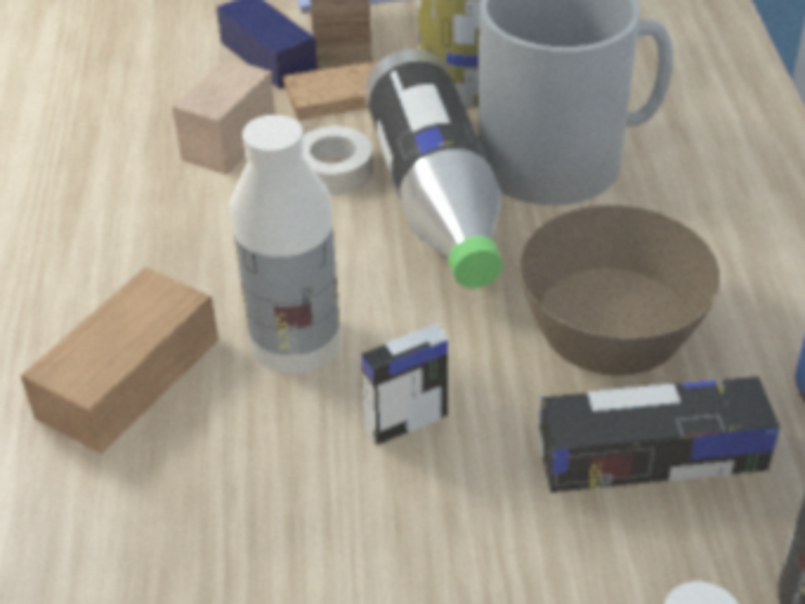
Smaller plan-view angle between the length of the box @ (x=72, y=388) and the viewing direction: 34 deg
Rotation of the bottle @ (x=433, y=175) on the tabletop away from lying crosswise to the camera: 78 deg
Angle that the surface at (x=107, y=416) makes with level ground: 90 deg
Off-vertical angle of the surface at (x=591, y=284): 90 deg
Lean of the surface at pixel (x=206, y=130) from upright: 1 deg
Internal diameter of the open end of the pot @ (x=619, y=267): 113 mm
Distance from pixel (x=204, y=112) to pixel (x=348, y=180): 105 mm
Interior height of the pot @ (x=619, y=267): 40 mm
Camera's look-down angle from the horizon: 43 deg
